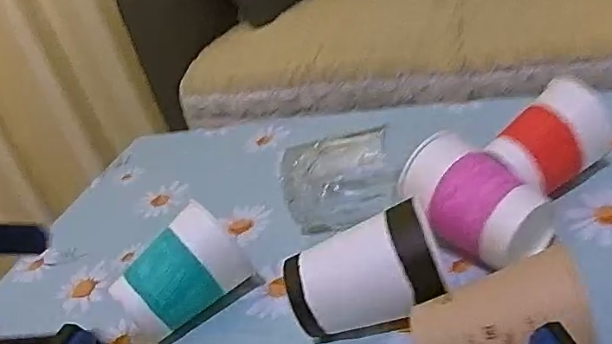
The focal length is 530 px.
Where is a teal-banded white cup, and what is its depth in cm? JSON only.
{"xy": [182, 270], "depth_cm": 35.3}
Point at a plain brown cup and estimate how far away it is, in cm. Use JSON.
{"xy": [505, 329], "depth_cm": 23.2}
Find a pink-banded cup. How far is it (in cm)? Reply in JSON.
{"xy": [474, 208], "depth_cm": 31.4}
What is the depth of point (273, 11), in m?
1.09
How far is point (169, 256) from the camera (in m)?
0.36
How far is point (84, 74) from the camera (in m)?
1.17
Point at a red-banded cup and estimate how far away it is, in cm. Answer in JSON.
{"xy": [552, 130], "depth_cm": 34.7}
